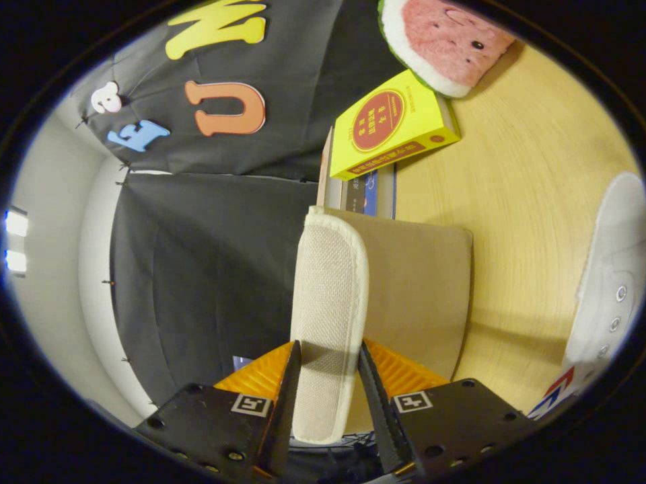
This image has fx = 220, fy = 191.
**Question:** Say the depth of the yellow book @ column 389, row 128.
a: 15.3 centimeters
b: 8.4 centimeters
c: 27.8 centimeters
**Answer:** c: 27.8 centimeters

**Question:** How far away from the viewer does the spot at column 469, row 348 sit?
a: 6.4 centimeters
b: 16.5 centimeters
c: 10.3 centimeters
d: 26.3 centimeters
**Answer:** b: 16.5 centimeters

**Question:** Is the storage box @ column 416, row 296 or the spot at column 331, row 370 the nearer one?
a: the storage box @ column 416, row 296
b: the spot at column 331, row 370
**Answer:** b: the spot at column 331, row 370

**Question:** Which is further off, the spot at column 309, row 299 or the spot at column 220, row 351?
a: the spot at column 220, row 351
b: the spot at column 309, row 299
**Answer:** a: the spot at column 220, row 351

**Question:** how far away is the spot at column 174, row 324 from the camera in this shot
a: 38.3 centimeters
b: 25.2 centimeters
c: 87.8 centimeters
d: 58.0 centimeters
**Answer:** c: 87.8 centimeters

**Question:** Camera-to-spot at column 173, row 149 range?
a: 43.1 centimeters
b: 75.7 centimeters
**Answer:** b: 75.7 centimeters

